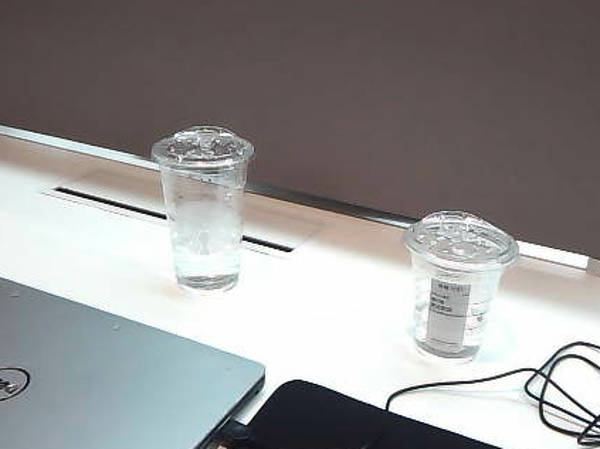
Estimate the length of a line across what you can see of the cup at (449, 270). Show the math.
Physical size ≈ 12.4 cm
Endpoints: (418, 346), (473, 215)
Size in the image = √((473 - 418)² + (346 - 215)²) = 142 px
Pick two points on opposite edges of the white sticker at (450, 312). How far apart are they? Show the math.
Physical size ≈ 3.0 cm
Endpoints: (429, 310), (466, 314)
Size in the image = √((466 - 429)² + (314 - 310)²) = 37 px
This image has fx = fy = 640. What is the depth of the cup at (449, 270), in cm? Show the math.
Distance = focal length × physical size / size in the image = 640 × 12.4 / 142 = 55.9 cm
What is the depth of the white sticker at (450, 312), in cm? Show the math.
Distance = focal length × physical size / size in the image = 640 × 3.0 / 37 = 51.9 cm
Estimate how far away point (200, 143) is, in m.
0.615
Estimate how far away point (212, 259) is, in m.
0.631
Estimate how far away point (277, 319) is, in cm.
61.1
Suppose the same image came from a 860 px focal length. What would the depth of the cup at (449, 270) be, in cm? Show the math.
Distance = focal length × physical size / size in the image = 860 × 12.4 / 142 = 75.1 cm
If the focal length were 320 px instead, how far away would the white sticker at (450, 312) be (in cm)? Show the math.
Distance = focal length × physical size / size in the image = 320 × 3.0 / 37 = 25.9 cm
